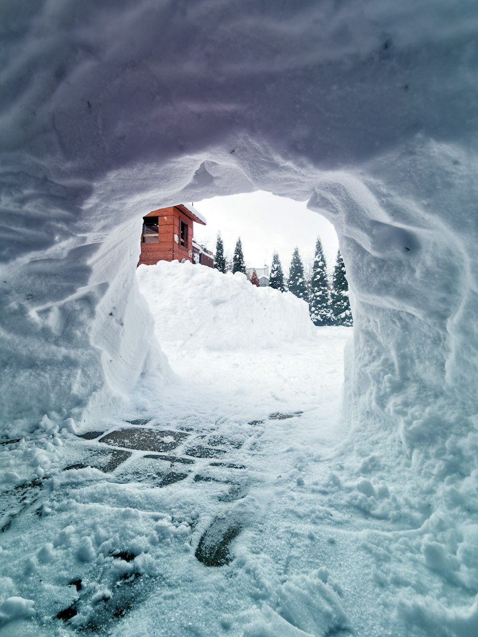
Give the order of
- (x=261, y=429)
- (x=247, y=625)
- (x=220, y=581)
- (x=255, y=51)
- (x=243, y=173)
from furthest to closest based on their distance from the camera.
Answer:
(x=261, y=429)
(x=243, y=173)
(x=255, y=51)
(x=220, y=581)
(x=247, y=625)

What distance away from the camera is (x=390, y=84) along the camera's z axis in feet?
4.03

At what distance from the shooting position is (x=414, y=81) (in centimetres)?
120

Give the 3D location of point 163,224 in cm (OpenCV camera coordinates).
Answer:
(-302, -376, 1108)

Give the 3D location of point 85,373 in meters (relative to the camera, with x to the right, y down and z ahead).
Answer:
(-1.57, 0.57, 2.83)

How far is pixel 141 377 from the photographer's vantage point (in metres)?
3.73

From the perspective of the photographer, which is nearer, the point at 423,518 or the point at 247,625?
the point at 247,625

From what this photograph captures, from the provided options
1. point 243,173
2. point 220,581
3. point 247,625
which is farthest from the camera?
point 243,173

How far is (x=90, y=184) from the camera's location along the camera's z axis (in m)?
1.90

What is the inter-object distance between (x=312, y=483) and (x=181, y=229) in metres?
11.7

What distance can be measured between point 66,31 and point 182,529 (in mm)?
2538

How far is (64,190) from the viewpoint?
6.43ft

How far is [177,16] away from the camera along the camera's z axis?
1271 millimetres

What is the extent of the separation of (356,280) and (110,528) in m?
2.17

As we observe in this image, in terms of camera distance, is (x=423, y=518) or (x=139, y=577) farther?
(x=423, y=518)

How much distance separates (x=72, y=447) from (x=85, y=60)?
2.56 meters

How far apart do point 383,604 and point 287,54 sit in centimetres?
230

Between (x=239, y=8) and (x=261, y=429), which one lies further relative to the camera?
(x=261, y=429)

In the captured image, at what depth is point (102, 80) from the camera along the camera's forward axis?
151cm

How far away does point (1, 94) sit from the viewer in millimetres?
1601

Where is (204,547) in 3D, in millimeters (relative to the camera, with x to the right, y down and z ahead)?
(-157, 1036, 1251)

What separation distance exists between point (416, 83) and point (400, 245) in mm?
809

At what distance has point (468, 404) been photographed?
1.45 meters
